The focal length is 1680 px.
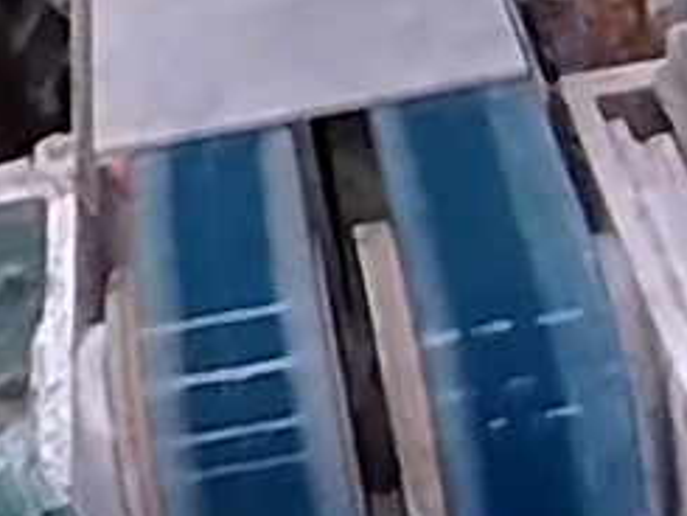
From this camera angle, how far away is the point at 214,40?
1.246 meters

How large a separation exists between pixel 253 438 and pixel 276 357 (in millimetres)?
53

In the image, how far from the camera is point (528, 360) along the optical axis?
3.344ft

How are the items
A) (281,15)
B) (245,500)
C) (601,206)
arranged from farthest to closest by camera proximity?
(281,15), (601,206), (245,500)

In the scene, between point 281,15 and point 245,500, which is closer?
point 245,500

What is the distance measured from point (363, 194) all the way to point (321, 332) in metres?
0.266

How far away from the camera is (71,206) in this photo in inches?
45.93

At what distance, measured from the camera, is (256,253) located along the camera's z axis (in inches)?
41.57

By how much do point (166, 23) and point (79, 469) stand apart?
1.327 ft

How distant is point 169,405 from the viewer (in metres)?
1.007

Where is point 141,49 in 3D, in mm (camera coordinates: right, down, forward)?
(-150, -155, 1240)

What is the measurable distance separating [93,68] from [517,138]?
325 millimetres

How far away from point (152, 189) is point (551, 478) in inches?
12.53

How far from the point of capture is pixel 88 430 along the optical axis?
1.014 meters

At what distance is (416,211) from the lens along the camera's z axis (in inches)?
42.80

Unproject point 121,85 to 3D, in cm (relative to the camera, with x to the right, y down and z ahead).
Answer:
(-16.0, -12.4, 120.6)

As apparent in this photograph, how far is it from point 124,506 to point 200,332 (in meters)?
0.115

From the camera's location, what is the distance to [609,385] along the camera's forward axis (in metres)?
1.011

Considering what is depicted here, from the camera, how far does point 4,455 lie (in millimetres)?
1096

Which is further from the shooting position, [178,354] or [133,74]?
[133,74]

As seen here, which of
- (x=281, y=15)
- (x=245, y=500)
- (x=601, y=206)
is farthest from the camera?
(x=281, y=15)

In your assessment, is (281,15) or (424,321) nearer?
(424,321)

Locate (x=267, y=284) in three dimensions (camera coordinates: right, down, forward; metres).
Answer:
(-0.047, 0.017, 1.041)
